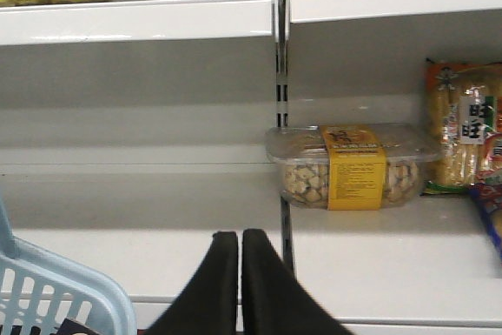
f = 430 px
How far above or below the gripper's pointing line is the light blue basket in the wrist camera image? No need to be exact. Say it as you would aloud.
down: fourteen centimetres
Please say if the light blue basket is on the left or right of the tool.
left
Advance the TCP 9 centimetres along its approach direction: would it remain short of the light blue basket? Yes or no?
yes
